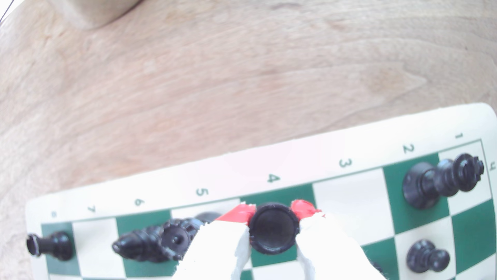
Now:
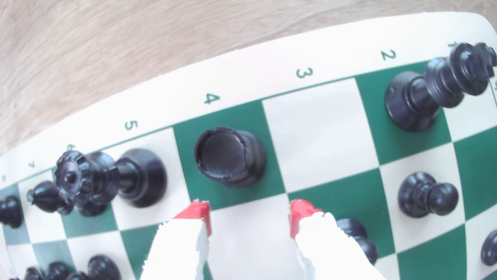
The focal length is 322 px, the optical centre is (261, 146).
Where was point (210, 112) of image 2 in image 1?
[272, 189]
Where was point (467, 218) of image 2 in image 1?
[457, 273]
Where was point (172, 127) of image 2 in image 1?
[239, 198]
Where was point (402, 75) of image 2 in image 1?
[417, 166]
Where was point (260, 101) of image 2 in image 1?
[311, 184]
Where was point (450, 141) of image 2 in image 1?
[448, 215]
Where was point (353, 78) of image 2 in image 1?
[381, 168]
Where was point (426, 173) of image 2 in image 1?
[429, 240]
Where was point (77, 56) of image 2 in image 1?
[145, 119]
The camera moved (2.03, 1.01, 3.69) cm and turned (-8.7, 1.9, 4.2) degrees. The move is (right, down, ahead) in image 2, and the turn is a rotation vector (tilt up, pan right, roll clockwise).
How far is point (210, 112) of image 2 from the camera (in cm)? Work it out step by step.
Same point in image 1: (272, 189)
Lens distortion: small
With the camera's turn undone = (272, 189) rotated by (8.7, -1.9, -4.2) degrees = (263, 139)
Shift in x = 263 - 210 = 53 px
Pixels from centre = 263 - 261 = 2 px
Depth = (focal length · move right - pixels from centre · move ahead) / shift = (322 · 2.03 - 2 · 3.69) / 53 = (653.66 - 7.38) / 53 = 646.28 / 53 = 12.2 cm
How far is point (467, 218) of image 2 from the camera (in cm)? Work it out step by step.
Same point in image 1: (457, 273)
Lens distortion: too large to triangulate
Depth by eye ≈ 11.0 cm
